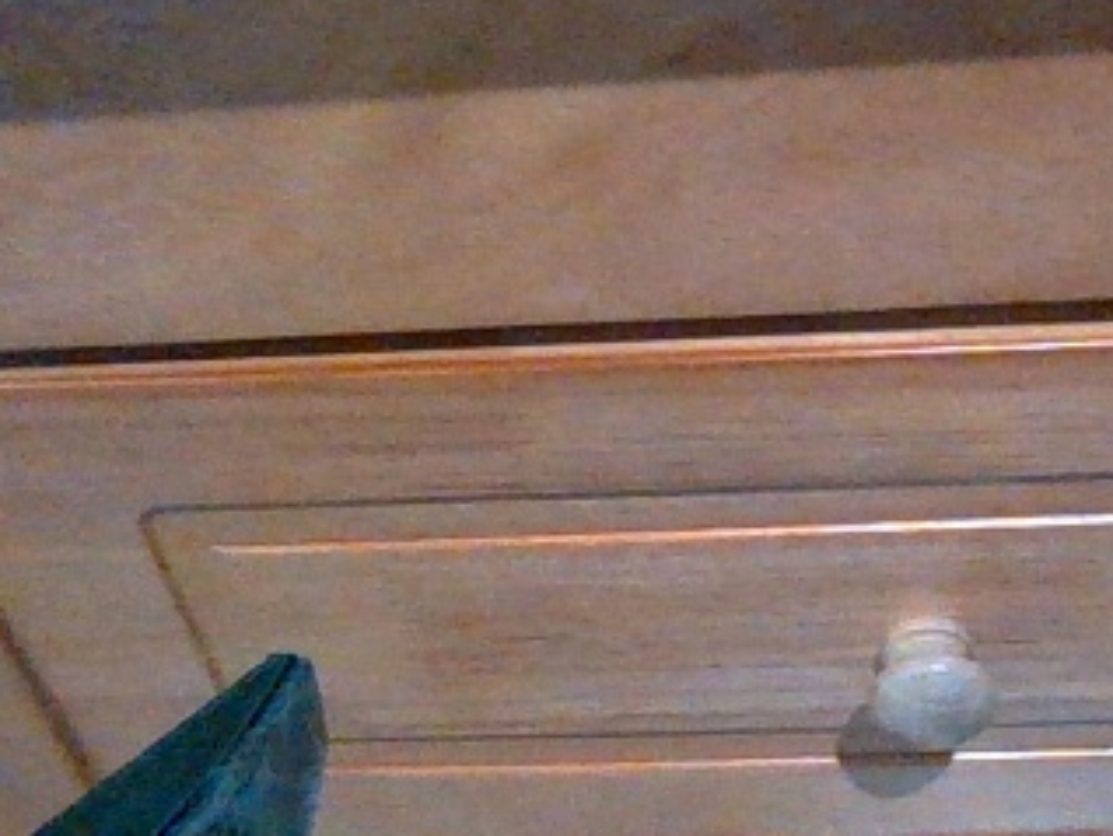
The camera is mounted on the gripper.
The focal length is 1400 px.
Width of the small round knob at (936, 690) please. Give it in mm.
21 millimeters
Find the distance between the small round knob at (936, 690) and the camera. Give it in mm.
253 millimeters
